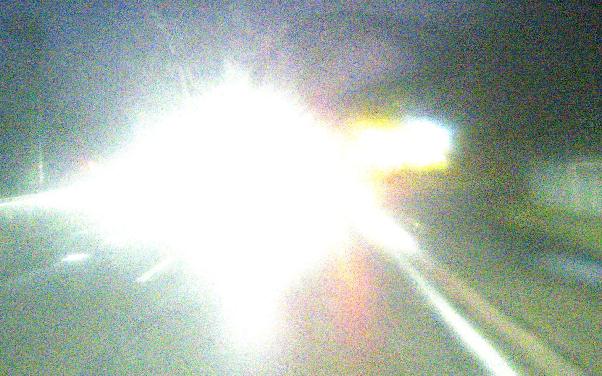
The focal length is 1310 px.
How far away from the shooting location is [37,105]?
4132 cm

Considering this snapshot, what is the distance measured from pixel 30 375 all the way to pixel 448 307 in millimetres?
5201

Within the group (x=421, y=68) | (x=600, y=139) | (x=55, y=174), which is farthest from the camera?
(x=421, y=68)

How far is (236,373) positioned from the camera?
948 cm

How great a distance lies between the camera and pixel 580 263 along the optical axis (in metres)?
17.0

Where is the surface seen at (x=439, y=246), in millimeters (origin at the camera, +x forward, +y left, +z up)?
(71099, -7541, -3155)

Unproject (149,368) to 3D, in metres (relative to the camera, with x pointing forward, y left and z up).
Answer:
(9.81, 1.14, -1.35)

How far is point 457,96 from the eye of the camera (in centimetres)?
6283

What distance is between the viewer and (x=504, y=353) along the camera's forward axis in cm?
1001

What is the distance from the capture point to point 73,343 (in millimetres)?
11246

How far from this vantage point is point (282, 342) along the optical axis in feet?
36.0

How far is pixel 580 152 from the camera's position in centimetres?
3487

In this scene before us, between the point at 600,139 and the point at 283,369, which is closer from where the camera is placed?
the point at 283,369

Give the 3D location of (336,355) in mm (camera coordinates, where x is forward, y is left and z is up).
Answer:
(10415, -278, -1322)

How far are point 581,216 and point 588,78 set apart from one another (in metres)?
7.67

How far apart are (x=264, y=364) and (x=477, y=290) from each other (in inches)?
204

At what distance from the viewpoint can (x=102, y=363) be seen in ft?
33.1

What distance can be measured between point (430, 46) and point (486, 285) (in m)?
48.8

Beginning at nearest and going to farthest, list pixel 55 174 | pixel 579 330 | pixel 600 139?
pixel 579 330, pixel 600 139, pixel 55 174

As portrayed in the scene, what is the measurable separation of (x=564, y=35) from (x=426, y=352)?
24758 millimetres

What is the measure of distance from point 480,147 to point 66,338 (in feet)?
172

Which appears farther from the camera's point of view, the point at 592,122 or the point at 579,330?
the point at 592,122

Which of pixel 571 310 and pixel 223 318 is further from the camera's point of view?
pixel 223 318
